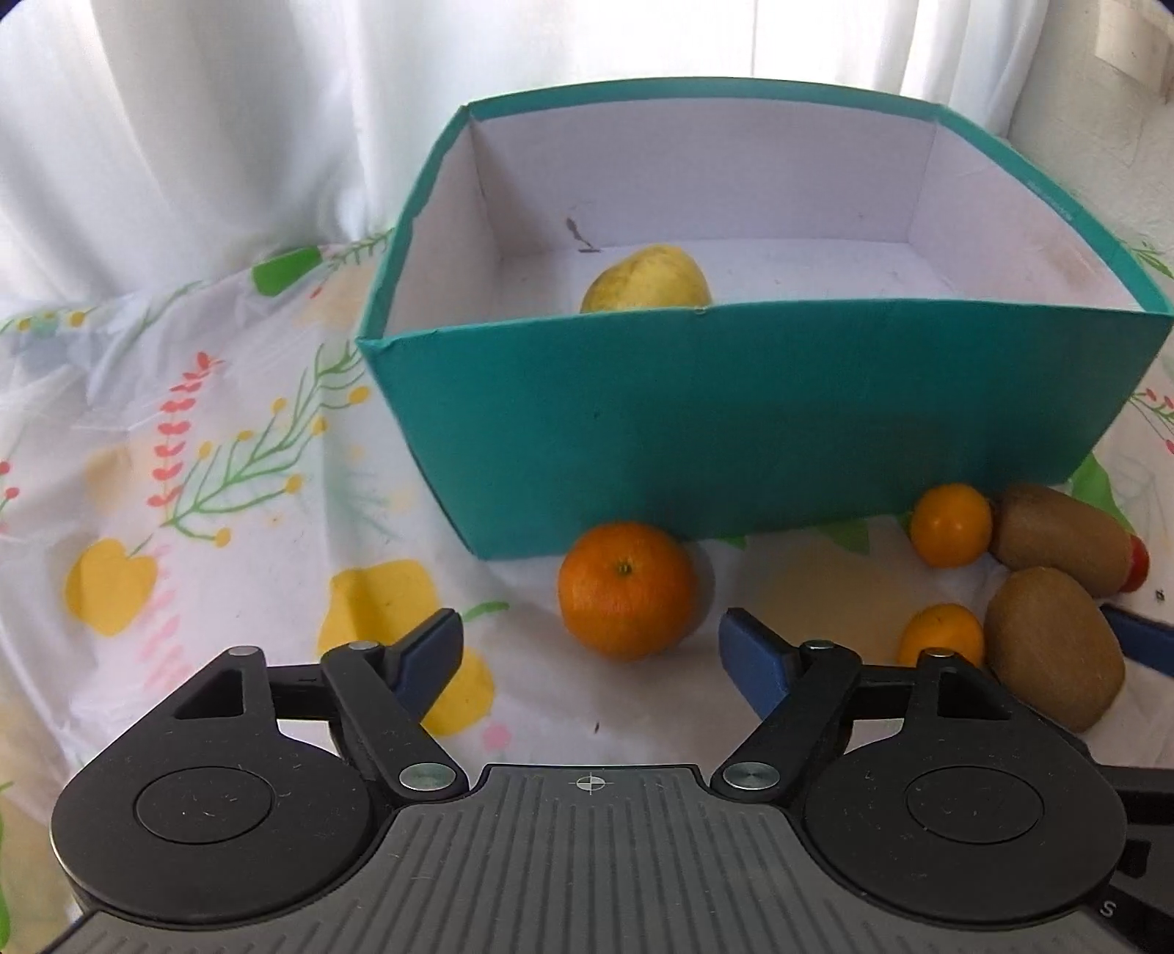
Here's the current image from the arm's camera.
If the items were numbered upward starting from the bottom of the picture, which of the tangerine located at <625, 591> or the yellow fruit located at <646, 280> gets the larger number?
the yellow fruit
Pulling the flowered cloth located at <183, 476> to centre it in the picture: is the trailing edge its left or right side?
left
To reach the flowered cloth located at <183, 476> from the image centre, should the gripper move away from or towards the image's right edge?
away from
